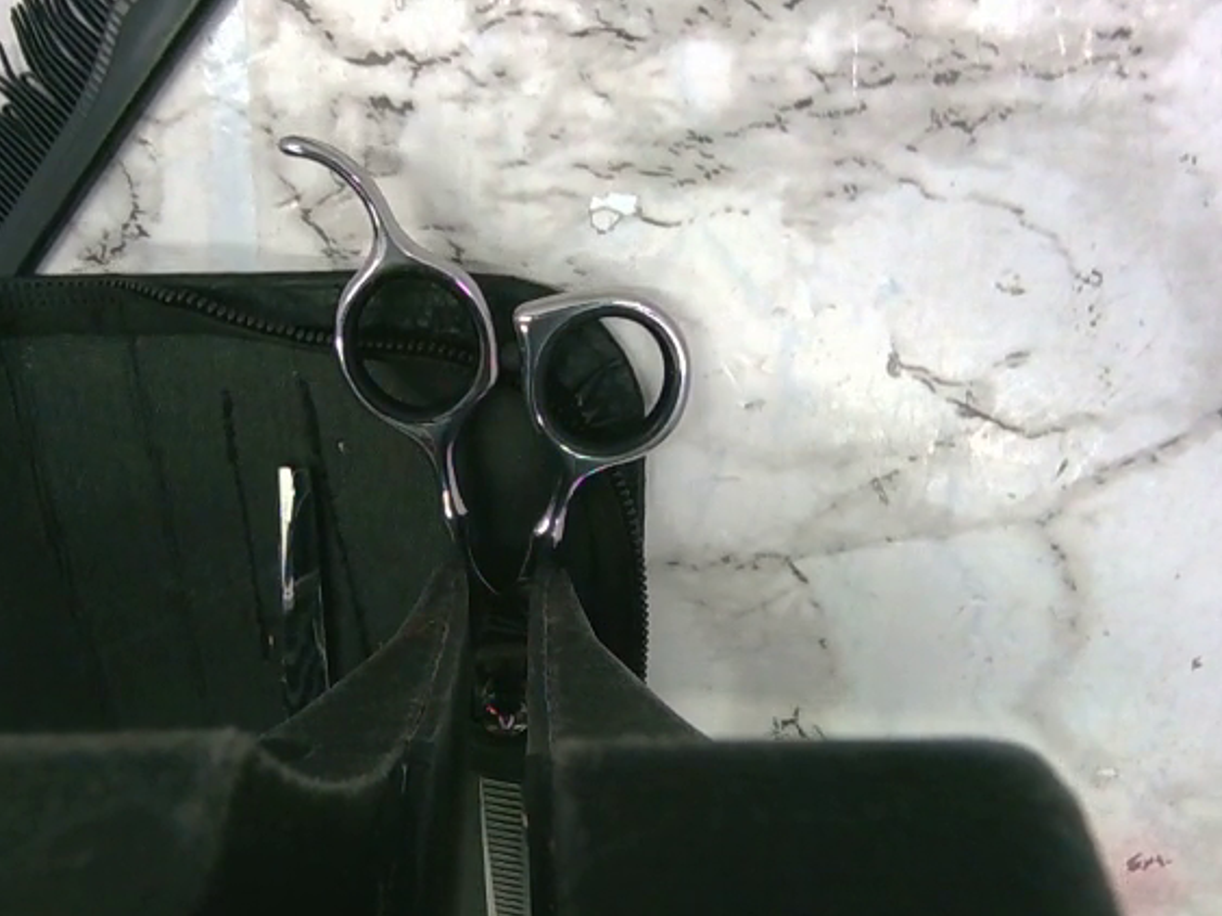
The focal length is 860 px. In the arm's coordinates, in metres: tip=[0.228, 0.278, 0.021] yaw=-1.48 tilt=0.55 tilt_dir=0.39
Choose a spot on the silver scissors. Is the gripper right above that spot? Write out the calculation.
Silver scissors: pixel (545, 320)
Spot straight below the gripper: (518, 572)
Gap right in the image ≈ 0.007 m
Gap up in the image ≈ 0.047 m
Image right, in the arm's axes = (cos(yaw), sin(yaw)) = (cos(-1.48), sin(-1.48)) = (0.091, -0.996)
Image up, in the arm's axes = (-sin(yaw), cos(yaw)) = (0.996, 0.091)
Move = gap right · image right + gap up · image up = 0.007 · (0.091, -0.996) + 0.047 · (0.996, 0.091) = (0.047, -0.003) m
Goal = tip + move = (0.228, 0.278) + (0.047, -0.003) = (0.275, 0.275) m
Length of the move = √(0.047² + (-0.003)²) = 0.047 m
Lined up (within 0.02 m)? 0.047 ≥ 0.02, so no
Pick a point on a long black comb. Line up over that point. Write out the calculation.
Long black comb: pixel (107, 18)
Spot straight below the gripper: (518, 572)
Gap right in the image ≈ -0.061 m
Gap up in the image ≈ 0.092 m
Image right, in the arm's axes = (cos(yaw), sin(yaw)) = (cos(-1.48), sin(-1.48)) = (0.091, -0.996)
Image up, in the arm's axes = (-sin(yaw), cos(yaw)) = (0.996, 0.091)
Move = gap right · image right + gap up · image up = -0.061 · (0.091, -0.996) + 0.092 · (0.996, 0.091) = (0.086, 0.069) m
Goal = tip + move = (0.228, 0.278) + (0.086, 0.069) = (0.314, 0.347) m
Length of the move = √(0.086² + 0.069²) = 0.110 m
Lined up to begin with (within 0.02 m)? 0.110 ≥ 0.02, so no
